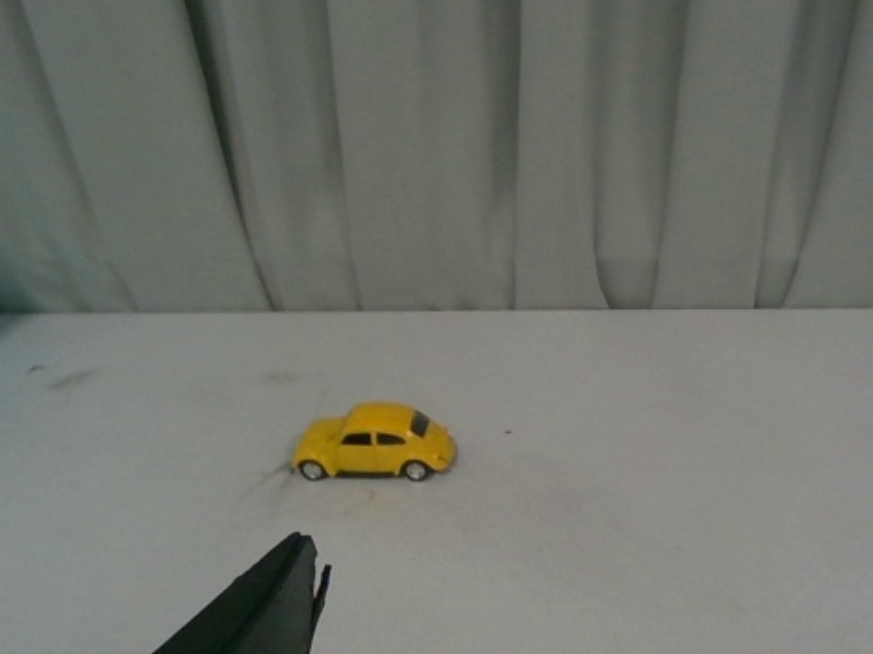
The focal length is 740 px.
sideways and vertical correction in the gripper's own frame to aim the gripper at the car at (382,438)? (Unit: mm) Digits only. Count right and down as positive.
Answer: [-103, 211]
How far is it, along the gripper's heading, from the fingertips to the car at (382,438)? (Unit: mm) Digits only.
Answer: 322
